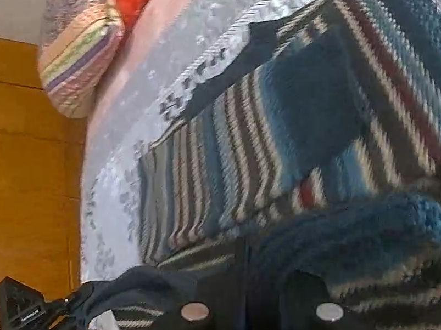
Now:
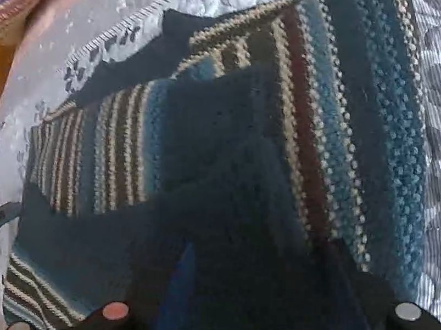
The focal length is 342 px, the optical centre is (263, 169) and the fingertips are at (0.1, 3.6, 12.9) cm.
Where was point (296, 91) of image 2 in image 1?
[365, 30]
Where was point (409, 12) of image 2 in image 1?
out of view
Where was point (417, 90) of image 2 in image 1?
[436, 7]
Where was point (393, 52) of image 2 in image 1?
out of view
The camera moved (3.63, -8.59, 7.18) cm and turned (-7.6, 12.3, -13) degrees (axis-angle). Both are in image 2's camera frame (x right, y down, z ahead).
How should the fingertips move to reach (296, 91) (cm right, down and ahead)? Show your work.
Same point in image 1: (365, 30)
Lens distortion: too large to triangulate
Depth by eye: about 15.4 cm
Right of the camera = (x - centre x) * depth / focal length = (296 - 263) * 15.4 / 342 = 1.5 cm
Down from the camera = (y - centre y) * depth / focal length = (91 - 169) * 15.4 / 342 = -3.5 cm
From the fingertips = (right, down, depth) - fingertips = (1.5, -3.5, 15.4) - (0.1, 3.6, 12.9) = (1.4, -7.1, 2.5) cm
Between the fingers? no
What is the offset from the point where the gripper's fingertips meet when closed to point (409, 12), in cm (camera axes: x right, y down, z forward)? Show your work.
Same point in image 1: out of view, so can't triangulate
Depth by eye: about 13.4 cm
Right of the camera: about 6.7 cm
Down from the camera: about -7.2 cm
From the fingertips = (right, down, depth) - fingertips = (6.7, -7.2, 13.4) - (0.1, 3.6, 12.9) = (6.6, -10.8, 0.5) cm
Between the fingers? no
